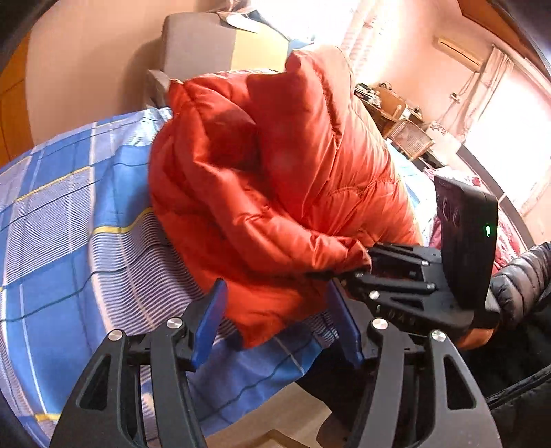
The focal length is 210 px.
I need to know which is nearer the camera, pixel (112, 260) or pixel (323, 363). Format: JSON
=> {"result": "pixel (112, 260)"}
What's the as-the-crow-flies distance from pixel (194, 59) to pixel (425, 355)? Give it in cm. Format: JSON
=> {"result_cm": 124.8}
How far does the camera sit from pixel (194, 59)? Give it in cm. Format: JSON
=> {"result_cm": 75.9}
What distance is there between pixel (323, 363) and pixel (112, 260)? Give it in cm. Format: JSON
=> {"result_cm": 30.6}
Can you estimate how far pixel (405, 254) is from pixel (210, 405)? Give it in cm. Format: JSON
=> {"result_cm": 21.9}
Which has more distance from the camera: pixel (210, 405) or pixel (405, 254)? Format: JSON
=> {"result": "pixel (405, 254)"}
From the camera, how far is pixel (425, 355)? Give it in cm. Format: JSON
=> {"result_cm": 5.7}
